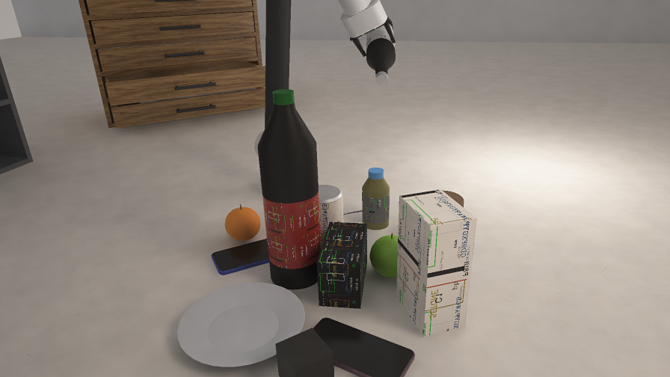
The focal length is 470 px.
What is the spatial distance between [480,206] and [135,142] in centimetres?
107.5

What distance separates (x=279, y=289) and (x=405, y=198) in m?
0.247

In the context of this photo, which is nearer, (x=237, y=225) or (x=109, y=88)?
(x=237, y=225)

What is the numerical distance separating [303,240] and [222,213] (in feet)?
1.143

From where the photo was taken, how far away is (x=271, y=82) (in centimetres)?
99.9

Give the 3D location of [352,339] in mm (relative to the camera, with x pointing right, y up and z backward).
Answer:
(24, -205, -632)

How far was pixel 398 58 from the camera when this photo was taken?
284.9cm

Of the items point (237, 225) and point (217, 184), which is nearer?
point (237, 225)

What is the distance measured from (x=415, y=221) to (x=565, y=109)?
1.341 metres

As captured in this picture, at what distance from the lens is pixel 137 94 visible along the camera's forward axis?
4.970ft

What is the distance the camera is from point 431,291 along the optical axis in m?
0.615

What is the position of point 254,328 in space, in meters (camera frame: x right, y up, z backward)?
(-0.115, -0.199, -0.664)

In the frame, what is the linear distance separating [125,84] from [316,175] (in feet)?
3.481

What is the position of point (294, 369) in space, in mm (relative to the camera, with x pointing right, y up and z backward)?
(-46, -206, -530)

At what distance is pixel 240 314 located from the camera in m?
0.692

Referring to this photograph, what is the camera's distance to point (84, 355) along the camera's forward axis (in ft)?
2.066

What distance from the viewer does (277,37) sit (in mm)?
967

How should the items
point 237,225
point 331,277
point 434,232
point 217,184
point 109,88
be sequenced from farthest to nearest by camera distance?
point 109,88 → point 217,184 → point 237,225 → point 331,277 → point 434,232

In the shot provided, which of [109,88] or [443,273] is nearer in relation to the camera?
[443,273]

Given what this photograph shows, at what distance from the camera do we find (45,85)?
2.381 metres

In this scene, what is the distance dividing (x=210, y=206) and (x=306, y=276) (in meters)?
0.389

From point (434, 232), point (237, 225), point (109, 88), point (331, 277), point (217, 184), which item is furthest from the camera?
point (109, 88)

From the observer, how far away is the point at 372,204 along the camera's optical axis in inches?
35.41
